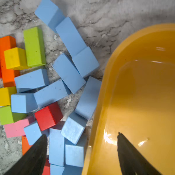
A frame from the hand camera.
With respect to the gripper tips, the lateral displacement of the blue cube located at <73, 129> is 1.5 centimeters left.
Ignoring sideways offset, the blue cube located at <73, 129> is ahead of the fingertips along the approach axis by 4.2 centimeters.
